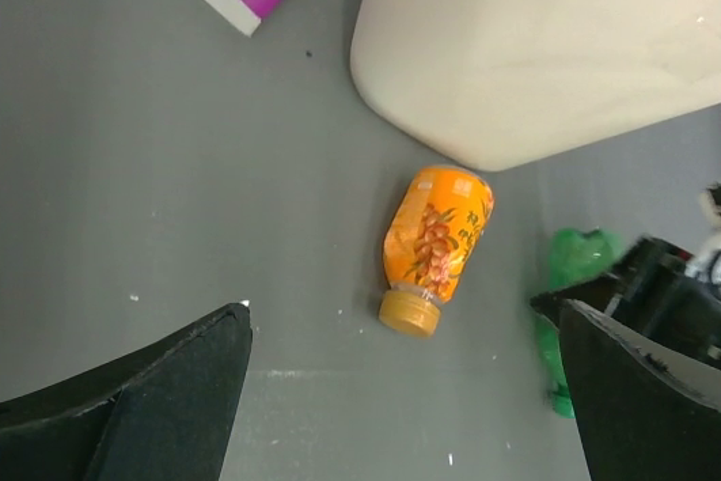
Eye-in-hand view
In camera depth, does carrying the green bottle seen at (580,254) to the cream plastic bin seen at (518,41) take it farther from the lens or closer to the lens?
Closer.

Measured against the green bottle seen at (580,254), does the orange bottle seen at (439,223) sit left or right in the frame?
Left.

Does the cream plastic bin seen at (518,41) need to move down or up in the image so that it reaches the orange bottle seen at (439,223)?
Down.

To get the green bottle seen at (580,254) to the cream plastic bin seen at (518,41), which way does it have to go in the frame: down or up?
Up.

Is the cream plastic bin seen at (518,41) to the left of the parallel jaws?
No.

